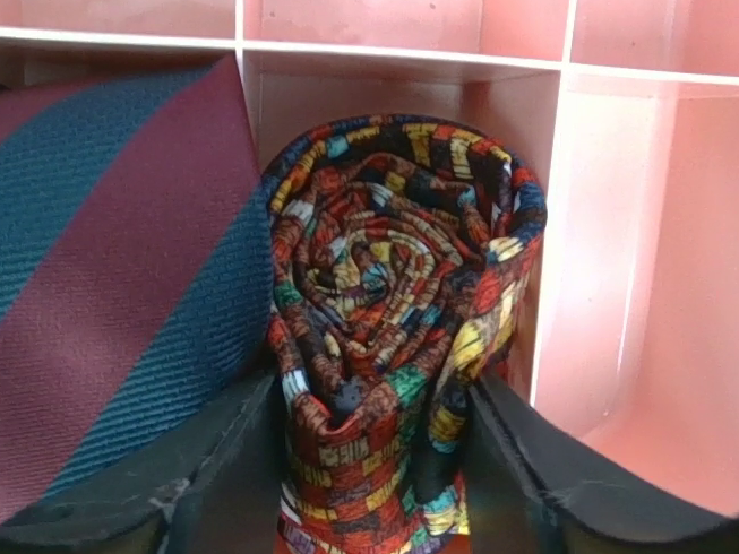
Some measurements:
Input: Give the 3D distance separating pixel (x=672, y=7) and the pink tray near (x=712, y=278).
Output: 7.6 cm
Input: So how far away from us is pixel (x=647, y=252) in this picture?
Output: 21.4 cm
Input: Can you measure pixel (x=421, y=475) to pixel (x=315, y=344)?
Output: 3.1 cm
